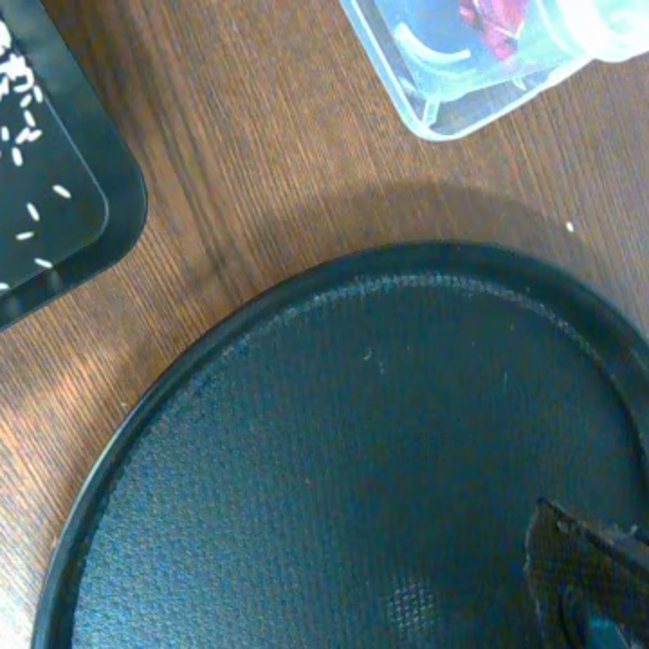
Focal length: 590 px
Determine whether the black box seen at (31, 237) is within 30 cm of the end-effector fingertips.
yes
